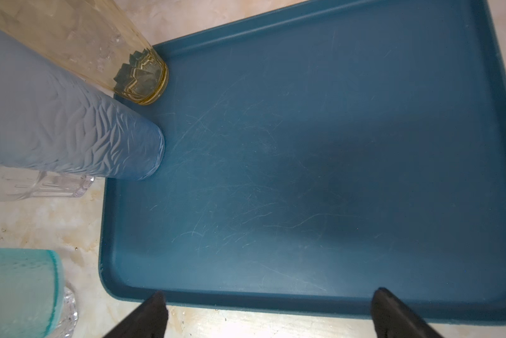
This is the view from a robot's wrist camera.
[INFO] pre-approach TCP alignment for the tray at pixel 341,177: 6.6 cm right, 0.6 cm up
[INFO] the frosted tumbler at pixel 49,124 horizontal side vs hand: left
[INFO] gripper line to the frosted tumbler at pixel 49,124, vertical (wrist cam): 5.5 cm up
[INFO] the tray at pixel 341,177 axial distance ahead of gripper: 10.4 cm
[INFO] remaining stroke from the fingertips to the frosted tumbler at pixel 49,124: 8.0 cm
